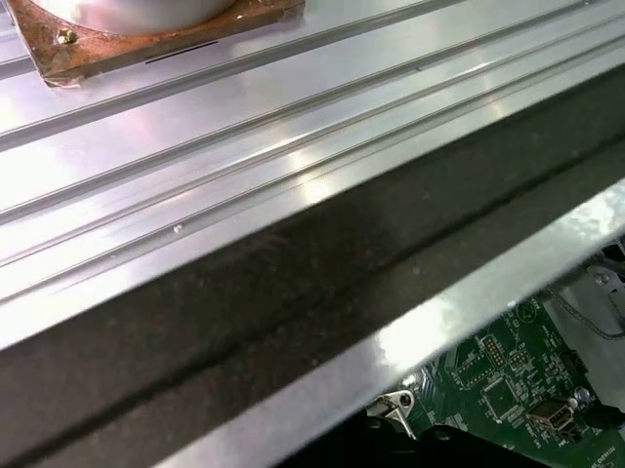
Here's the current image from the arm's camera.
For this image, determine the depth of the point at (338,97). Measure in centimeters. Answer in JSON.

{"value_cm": 24.3}

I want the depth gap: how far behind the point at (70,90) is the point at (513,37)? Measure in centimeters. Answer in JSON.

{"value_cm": 7.5}

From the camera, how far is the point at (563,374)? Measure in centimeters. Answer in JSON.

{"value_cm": 20.3}

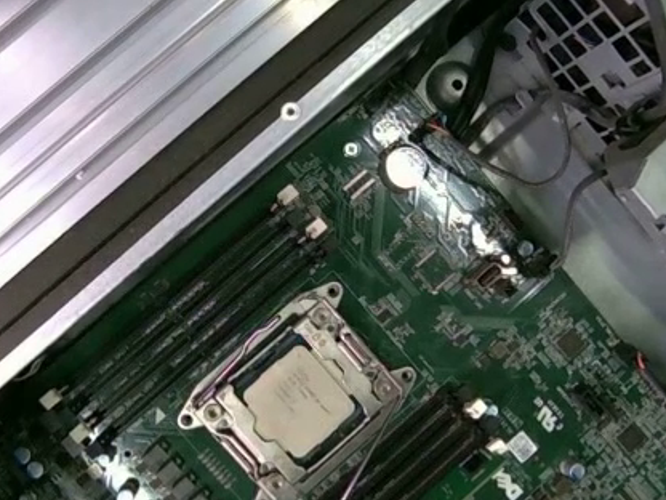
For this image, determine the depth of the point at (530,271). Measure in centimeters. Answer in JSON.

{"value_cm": 32.5}

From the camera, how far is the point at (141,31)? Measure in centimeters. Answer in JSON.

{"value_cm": 32.5}

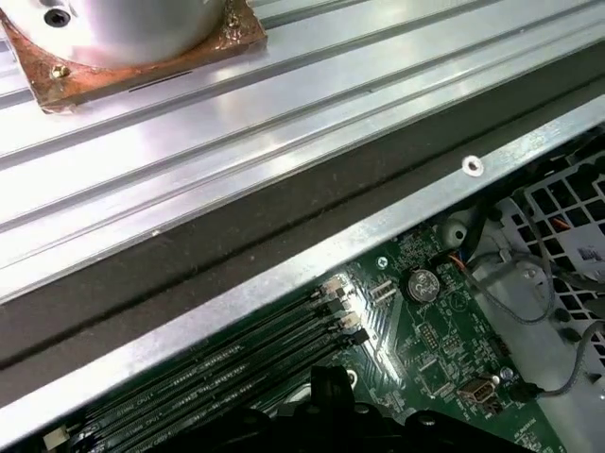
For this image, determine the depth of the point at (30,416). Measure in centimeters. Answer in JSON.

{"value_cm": 5.3}

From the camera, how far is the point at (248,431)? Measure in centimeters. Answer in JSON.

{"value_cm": 9.4}

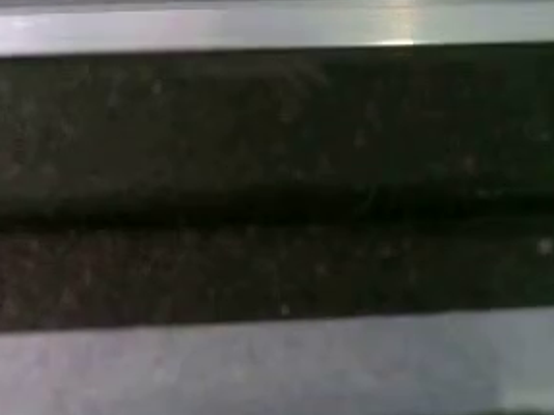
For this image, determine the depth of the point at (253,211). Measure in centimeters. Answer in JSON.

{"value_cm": 3.7}

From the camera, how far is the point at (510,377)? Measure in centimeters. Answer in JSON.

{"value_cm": 3.8}

